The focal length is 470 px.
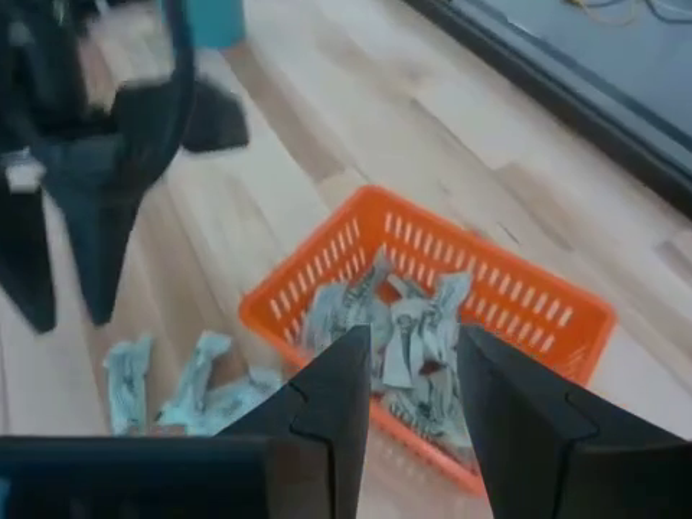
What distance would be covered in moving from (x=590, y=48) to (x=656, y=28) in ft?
1.344

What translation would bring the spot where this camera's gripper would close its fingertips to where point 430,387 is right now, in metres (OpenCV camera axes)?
(0.028, 0.048, 0.137)

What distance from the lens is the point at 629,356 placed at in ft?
0.878

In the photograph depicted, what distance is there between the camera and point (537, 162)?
0.371m

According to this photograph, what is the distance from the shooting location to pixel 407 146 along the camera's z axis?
0.387 m

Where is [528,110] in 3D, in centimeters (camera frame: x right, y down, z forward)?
(16.4, -13.4, 41.2)

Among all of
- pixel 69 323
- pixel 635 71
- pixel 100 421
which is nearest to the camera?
pixel 100 421

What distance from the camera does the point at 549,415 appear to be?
6.3 cm

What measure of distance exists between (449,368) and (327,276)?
8.6 centimetres

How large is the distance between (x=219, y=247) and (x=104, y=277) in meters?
0.110

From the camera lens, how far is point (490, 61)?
1.492 ft

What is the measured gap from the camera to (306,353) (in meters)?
0.258

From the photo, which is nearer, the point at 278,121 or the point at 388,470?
the point at 388,470

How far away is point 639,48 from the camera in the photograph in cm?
208.9

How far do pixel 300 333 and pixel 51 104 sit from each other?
155mm

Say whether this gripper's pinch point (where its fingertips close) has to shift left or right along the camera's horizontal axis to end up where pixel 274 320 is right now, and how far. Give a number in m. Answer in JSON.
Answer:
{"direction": "left", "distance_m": 0.054}

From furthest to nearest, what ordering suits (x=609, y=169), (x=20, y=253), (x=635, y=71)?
1. (x=635, y=71)
2. (x=609, y=169)
3. (x=20, y=253)

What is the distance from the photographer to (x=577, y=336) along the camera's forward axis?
0.234m

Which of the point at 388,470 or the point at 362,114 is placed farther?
the point at 362,114

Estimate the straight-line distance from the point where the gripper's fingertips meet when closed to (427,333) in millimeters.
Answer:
145

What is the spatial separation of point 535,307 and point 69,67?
0.249m

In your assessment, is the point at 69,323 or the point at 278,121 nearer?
the point at 69,323

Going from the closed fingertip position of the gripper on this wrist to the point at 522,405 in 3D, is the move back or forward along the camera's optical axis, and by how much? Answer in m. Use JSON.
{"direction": "back", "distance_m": 0.038}

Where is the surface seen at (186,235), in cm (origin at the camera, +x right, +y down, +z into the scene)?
(-11.1, -1.7, 33.5)

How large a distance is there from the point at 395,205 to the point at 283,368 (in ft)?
0.374

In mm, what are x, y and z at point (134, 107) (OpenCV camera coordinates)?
(-83, -60, 188)

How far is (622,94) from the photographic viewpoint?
189.3 centimetres
